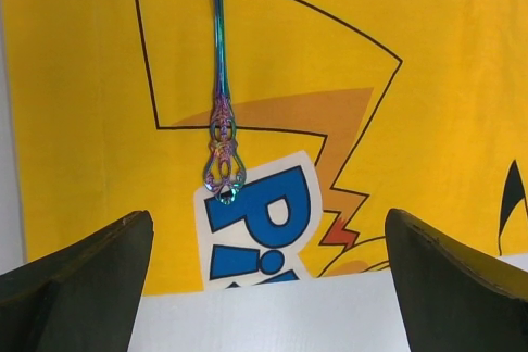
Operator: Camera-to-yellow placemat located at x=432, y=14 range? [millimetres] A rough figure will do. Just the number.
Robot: 266
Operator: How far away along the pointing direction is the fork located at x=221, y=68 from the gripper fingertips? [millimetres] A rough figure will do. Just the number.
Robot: 113
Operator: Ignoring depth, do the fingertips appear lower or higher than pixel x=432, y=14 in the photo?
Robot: lower
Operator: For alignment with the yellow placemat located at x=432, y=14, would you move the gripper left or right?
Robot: right
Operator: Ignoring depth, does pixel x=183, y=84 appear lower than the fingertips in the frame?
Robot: no
